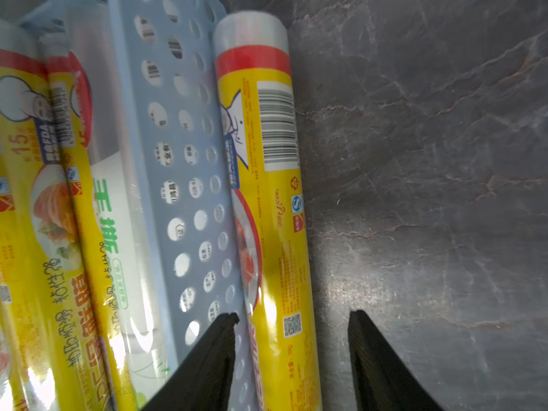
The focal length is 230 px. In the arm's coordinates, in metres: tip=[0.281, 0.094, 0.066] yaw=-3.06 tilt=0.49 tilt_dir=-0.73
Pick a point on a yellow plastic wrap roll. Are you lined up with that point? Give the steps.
Yellow plastic wrap roll: pixel (271, 214)
Going straight down, the gripper lands at: (314, 288)
Gap right in the picture ≈ -0.019 m
Gap up in the picture ≈ 0.041 m
Picture right, in the arm's axes = (cos(yaw), sin(yaw)) = (cos(-3.06), sin(-3.06)) = (-0.997, -0.082)
Picture up, in the arm's axes = (-sin(yaw), cos(yaw)) = (0.082, -0.997)
Move = gap right × picture right + gap up × picture up = -0.019 × (-0.997, -0.082) + 0.041 × (0.082, -0.997) = (0.022, -0.039) m
Goal = tip + move = (0.281, 0.094) + (0.022, -0.039) = (0.303, 0.055) m
Distance to move = √(0.022² + (-0.039)²) = 0.045 m
Lined up (within 0.02 m)? 0.045 ≥ 0.02, so no
